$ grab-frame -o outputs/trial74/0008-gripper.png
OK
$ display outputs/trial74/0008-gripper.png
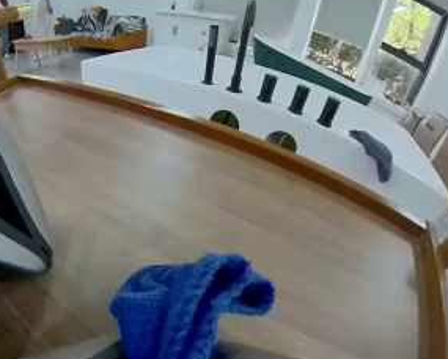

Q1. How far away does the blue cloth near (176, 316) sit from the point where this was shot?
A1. 7.1 cm from the camera.

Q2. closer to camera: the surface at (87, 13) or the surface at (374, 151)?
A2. the surface at (374, 151)

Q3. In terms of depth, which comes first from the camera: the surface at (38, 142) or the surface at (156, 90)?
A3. The surface at (38, 142) sits closer.

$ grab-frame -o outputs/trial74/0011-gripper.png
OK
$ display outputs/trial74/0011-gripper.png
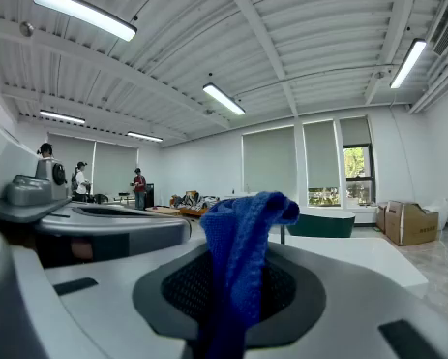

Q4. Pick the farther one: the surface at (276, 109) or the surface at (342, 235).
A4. The surface at (276, 109) is deeper.

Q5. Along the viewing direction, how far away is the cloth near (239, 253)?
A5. The cloth near (239, 253) sits about 7.7 cm away.

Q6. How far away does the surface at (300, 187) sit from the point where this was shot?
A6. The camera is 338.9 cm from the surface at (300, 187).

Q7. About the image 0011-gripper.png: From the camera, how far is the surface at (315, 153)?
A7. It's 319.8 cm away.

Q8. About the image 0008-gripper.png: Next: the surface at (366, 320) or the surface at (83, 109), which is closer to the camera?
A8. The surface at (366, 320).

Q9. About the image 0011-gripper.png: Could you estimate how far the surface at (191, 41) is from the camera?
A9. Estimated at 143.6 cm.

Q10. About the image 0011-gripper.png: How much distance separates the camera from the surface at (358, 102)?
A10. 230.9 cm, roughly.

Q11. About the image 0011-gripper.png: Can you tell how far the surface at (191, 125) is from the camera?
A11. 435.8 cm, roughly.

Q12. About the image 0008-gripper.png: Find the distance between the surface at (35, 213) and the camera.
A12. Its depth is about 10.8 cm.

